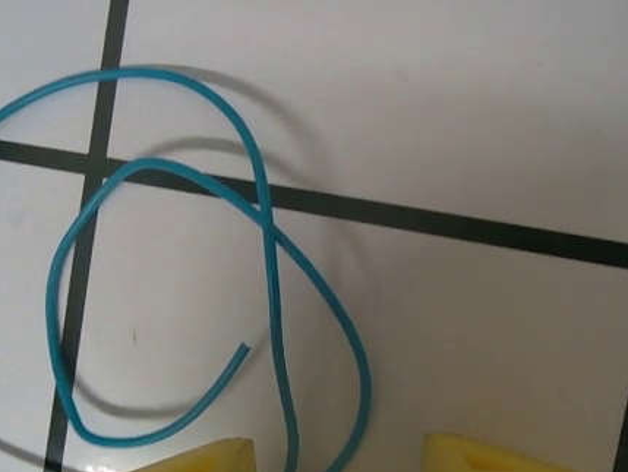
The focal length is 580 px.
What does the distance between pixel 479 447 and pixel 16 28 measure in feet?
0.37

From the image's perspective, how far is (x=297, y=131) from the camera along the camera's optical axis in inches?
3.94

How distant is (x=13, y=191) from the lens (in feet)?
0.38

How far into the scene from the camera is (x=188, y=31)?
4.14 inches

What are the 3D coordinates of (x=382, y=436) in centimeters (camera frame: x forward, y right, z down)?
(9.7, 1.2, 3.4)

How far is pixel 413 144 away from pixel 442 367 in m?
0.04

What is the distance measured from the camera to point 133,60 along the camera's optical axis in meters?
0.11

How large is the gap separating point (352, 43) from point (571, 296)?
0.06 m

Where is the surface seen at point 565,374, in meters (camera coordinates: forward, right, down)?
(0.089, 0.040, 0.022)

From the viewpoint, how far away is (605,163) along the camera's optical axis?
0.289 ft

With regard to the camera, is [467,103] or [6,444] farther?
[6,444]

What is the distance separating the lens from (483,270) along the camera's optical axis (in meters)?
0.09

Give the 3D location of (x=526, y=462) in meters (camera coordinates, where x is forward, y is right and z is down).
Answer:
(0.077, 0.029, 0.031)

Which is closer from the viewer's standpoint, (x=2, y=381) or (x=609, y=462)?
(x=609, y=462)

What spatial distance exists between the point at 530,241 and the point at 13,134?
3.87 inches

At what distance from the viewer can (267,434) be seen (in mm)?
102

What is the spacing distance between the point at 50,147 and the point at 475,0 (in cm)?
8.2

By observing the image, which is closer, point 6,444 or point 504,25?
point 504,25

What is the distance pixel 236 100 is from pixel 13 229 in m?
0.05

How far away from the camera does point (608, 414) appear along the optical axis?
8.8 cm

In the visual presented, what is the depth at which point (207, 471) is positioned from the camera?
0.08m
